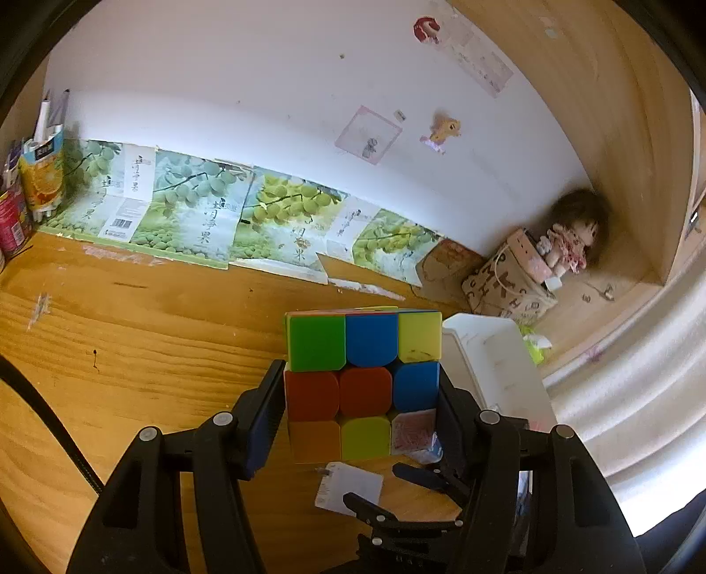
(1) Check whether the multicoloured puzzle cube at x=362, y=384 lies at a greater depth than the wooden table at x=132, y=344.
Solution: No.
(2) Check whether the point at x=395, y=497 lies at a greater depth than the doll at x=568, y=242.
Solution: No.
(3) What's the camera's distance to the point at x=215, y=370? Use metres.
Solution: Looks like 0.25 m.
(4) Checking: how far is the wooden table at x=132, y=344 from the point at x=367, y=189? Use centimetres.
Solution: ~38 cm
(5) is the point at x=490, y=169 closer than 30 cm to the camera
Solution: No.
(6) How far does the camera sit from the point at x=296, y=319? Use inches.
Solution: 3 in, roughly.
